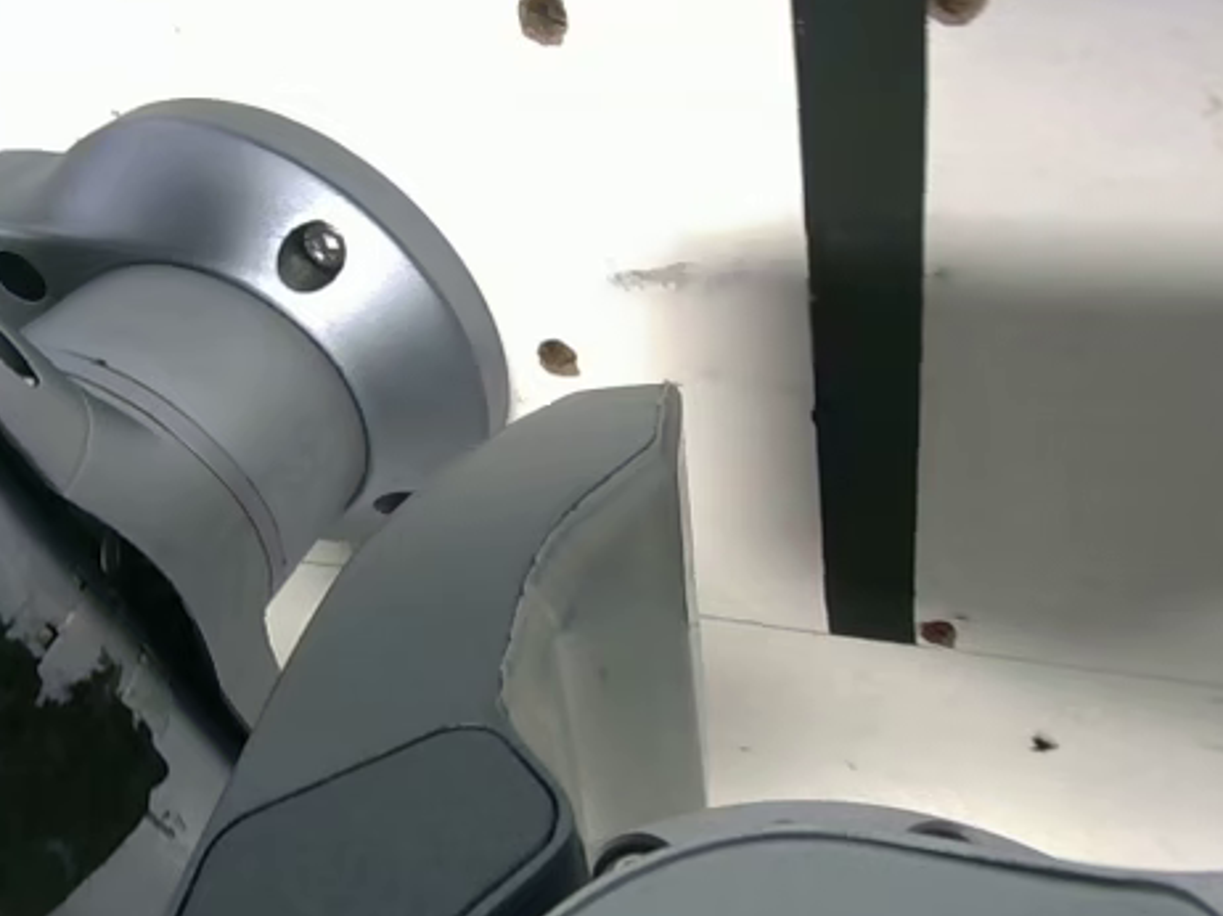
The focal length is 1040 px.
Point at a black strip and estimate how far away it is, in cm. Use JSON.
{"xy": [861, 279], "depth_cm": 18.0}
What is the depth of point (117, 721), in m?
0.155
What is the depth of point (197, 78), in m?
0.191
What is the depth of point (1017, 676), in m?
0.234
